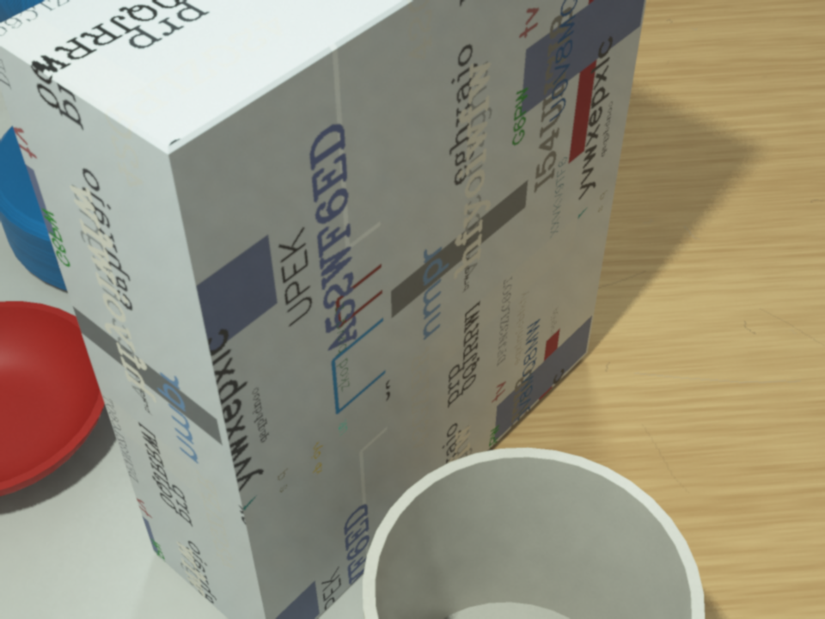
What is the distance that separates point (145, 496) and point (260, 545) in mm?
56

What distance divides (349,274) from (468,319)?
0.073m

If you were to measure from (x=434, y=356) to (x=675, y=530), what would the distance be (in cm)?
8.5

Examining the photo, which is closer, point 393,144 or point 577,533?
point 393,144

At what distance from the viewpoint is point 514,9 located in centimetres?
26.7

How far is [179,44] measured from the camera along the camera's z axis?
22.2 cm

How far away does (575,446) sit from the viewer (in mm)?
406

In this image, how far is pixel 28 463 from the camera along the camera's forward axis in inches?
15.48

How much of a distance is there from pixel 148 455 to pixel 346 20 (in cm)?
14.4

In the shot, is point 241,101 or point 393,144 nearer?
point 241,101

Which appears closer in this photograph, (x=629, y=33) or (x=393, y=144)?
(x=393, y=144)

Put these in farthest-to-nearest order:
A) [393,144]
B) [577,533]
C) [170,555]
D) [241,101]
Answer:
[170,555], [577,533], [393,144], [241,101]

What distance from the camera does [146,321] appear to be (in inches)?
10.07

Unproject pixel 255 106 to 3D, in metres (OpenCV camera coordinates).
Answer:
(-0.029, -0.038, 0.213)

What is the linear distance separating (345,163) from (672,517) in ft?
0.662

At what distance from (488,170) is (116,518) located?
182mm

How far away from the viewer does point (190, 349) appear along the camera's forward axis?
0.247 m

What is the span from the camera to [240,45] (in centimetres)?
22.2

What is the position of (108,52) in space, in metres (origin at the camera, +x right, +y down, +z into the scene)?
(-0.059, -0.050, 0.221)

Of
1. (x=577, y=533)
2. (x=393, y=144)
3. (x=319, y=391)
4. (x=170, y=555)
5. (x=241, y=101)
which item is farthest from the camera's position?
(x=170, y=555)

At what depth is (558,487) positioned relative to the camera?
1.007ft

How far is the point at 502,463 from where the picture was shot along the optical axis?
0.987 ft

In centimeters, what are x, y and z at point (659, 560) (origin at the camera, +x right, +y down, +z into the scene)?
(6.4, 6.5, 29.3)
